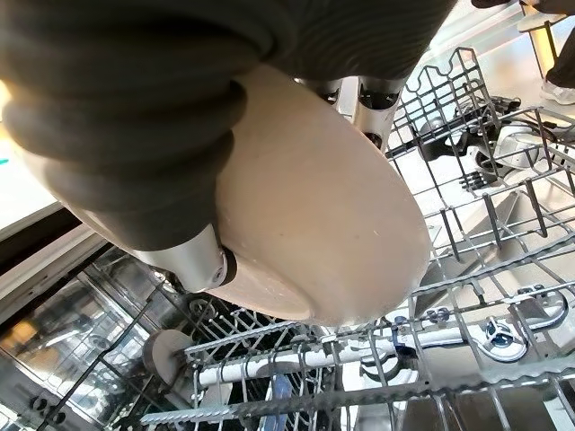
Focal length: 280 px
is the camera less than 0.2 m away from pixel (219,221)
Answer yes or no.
yes
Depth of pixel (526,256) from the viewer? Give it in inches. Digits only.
7.3
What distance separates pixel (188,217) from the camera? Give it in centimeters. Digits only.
6.7
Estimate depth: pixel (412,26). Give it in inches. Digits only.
2.4
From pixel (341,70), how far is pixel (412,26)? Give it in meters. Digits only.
0.020
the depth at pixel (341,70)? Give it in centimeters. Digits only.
7.7
